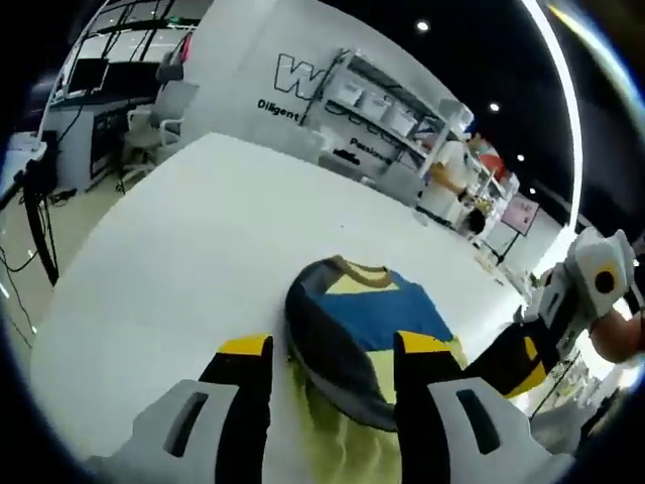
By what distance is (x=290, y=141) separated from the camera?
106.2 cm

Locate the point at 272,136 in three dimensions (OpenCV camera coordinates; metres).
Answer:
(-0.290, -0.556, 1.010)

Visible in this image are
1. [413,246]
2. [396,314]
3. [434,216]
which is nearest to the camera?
[396,314]

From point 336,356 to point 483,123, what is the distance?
175.31 inches

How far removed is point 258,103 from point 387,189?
180.4 centimetres

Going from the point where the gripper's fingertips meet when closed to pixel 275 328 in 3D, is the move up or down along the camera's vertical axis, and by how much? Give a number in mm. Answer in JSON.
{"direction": "down", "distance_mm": 45}

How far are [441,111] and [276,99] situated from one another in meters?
2.296

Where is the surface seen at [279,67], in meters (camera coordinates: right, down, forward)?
(-0.542, -1.980, 1.781)

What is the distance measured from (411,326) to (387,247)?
0.903 feet

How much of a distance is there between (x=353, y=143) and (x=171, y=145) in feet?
7.162

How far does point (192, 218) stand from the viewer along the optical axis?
0.965 feet

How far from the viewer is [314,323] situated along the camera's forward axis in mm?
199

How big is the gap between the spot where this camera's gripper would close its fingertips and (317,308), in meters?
0.099

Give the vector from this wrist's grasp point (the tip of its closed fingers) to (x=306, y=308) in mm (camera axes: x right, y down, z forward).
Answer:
(-19, 19, 93)

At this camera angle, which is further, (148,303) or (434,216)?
(434,216)

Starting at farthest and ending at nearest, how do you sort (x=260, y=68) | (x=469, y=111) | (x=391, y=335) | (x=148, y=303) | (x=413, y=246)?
(x=469, y=111), (x=260, y=68), (x=413, y=246), (x=391, y=335), (x=148, y=303)

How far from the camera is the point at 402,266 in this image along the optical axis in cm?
50.7

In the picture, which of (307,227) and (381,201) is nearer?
(307,227)

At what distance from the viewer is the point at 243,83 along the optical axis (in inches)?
69.06

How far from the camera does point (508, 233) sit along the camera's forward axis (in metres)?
3.633

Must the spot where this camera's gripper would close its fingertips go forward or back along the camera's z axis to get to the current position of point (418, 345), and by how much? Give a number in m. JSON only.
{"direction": "back", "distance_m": 0.039}

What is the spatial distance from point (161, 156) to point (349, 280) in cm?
187.8

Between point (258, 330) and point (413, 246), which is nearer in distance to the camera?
point (258, 330)

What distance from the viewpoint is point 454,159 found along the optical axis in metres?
1.322

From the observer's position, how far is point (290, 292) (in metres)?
0.242

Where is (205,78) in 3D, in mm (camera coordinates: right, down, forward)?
(-1286, -1717, 1467)

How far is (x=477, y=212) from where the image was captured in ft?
5.824
